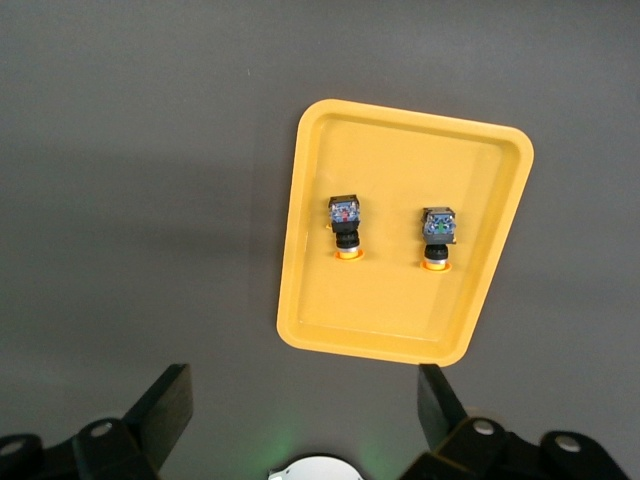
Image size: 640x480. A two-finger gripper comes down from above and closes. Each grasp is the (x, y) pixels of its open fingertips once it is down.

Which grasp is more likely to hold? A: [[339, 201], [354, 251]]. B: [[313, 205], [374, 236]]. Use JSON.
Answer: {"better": "B", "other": "finger_hits_object"}

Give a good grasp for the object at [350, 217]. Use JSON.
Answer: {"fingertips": [[324, 227], [367, 223]]}

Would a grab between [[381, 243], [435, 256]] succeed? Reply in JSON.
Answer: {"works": false, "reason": "finger_hits_object"}

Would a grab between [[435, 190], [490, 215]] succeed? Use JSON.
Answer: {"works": false, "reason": "slips"}

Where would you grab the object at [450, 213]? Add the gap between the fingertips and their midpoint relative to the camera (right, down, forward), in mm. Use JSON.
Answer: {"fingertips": [[412, 236], [460, 235]], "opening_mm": 59, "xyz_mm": [143, -7, 488]}

